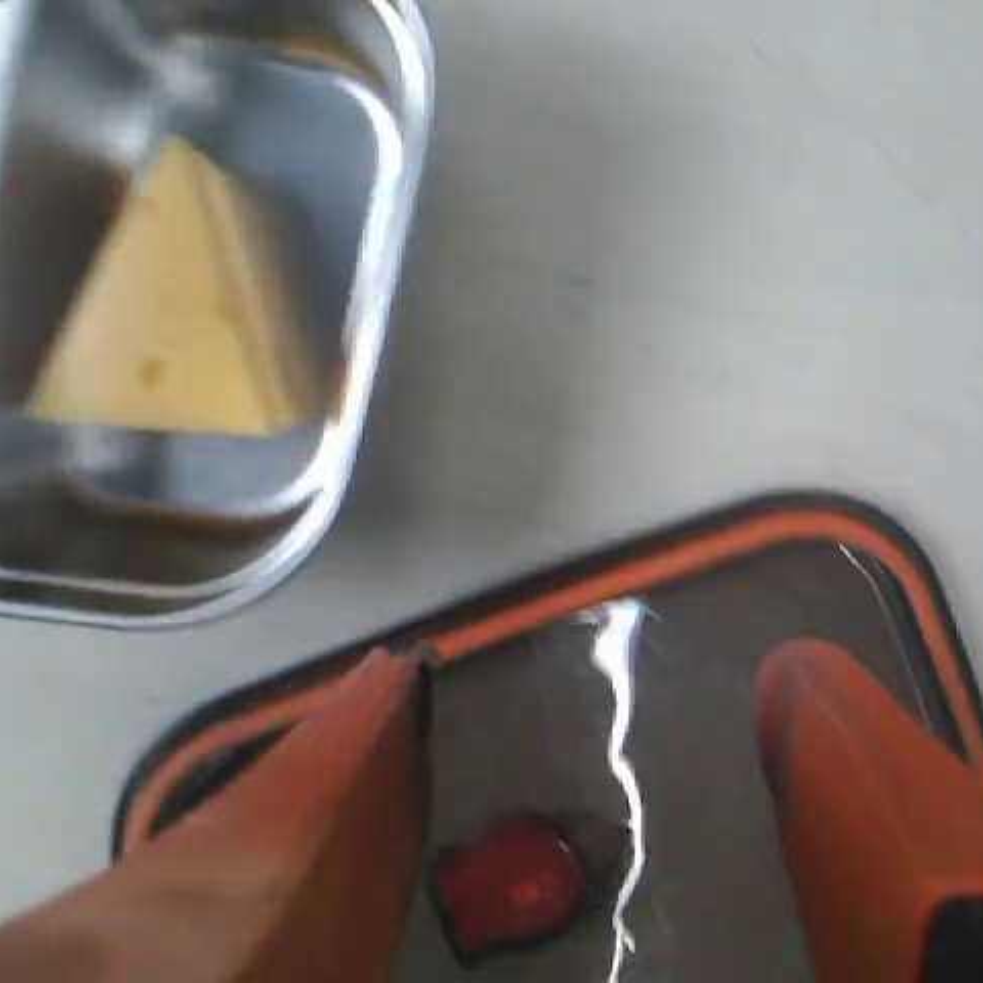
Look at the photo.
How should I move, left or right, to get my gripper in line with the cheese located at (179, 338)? left
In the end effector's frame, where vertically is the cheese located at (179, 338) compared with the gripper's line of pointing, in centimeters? 1.7 cm up
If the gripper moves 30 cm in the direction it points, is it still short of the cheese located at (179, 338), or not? no
